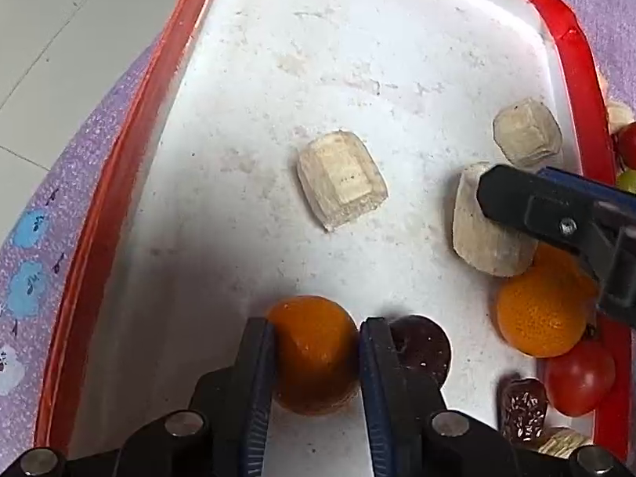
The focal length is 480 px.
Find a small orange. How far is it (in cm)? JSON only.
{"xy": [315, 330], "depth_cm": 12.2}
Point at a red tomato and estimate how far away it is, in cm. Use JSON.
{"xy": [580, 375], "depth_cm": 15.9}
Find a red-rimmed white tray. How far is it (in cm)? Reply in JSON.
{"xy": [328, 8], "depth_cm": 20.7}
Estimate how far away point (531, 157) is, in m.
0.206
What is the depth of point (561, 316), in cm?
15.7
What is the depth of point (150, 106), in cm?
14.2
